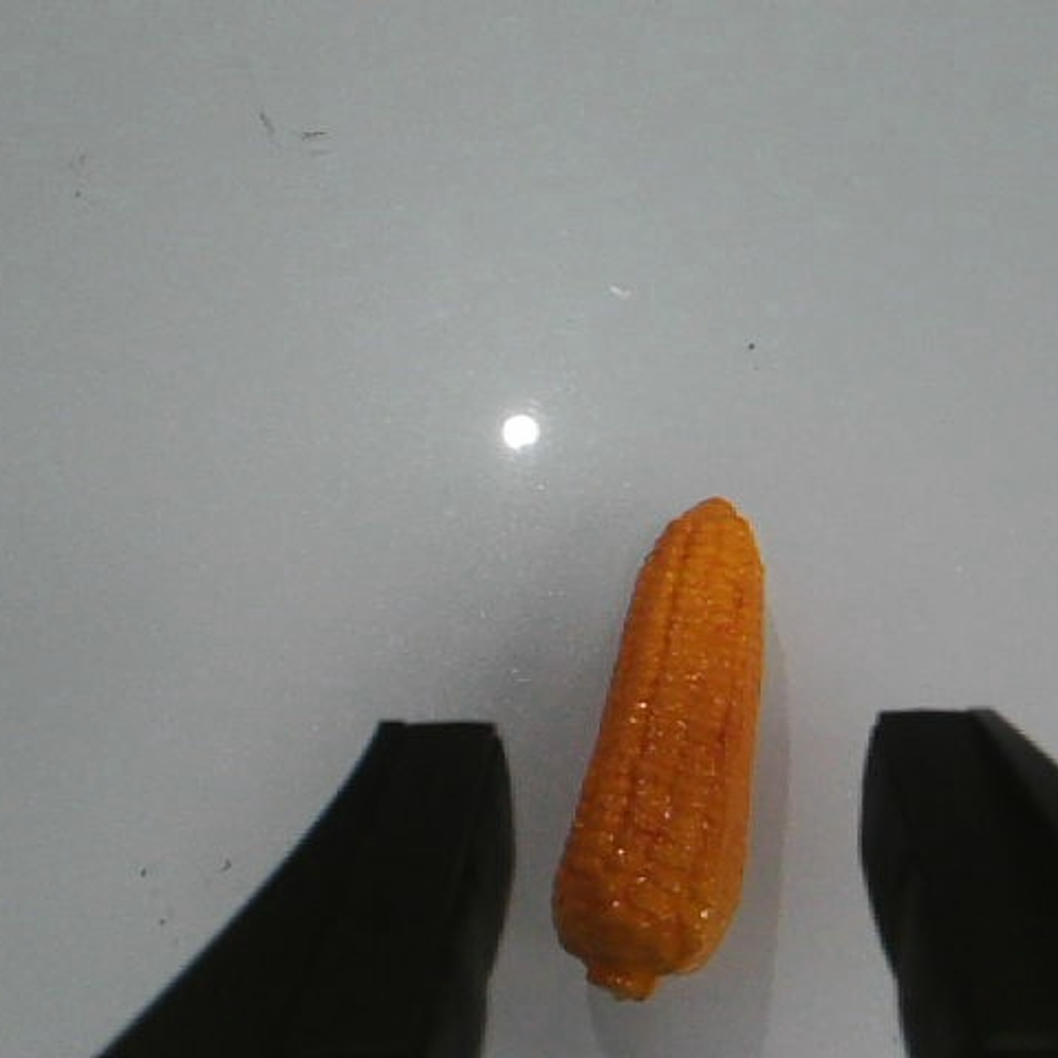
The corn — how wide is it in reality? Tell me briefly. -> About 39 mm across.
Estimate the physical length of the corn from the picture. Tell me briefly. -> Best guess, 131 mm.
